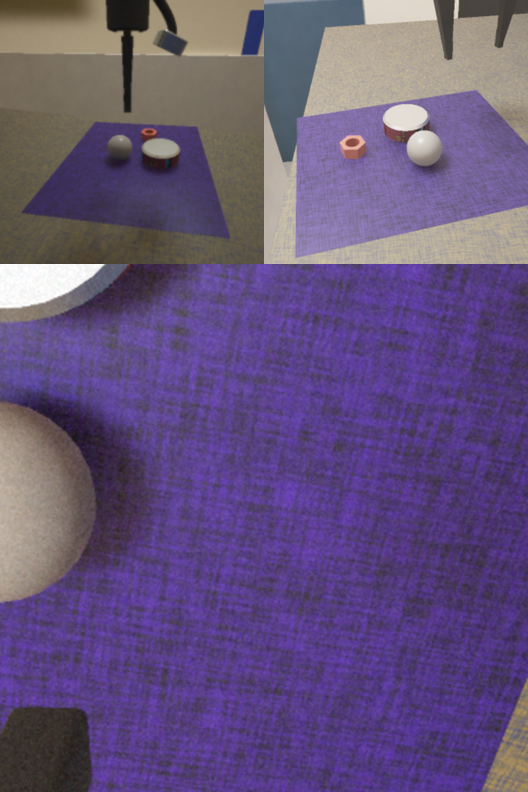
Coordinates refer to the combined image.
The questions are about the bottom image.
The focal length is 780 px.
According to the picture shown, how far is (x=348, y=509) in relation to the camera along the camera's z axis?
256mm

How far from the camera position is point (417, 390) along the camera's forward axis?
241 millimetres

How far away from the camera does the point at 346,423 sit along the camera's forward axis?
0.803 ft

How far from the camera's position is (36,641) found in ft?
0.893

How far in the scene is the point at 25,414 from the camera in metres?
0.212

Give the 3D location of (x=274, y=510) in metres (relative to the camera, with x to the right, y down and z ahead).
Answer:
(0.003, -0.005, 0.255)

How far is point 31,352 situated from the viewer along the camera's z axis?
234mm

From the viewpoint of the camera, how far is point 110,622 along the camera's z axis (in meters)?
0.270

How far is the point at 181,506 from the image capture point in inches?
10.00

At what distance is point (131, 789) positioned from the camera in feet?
0.980
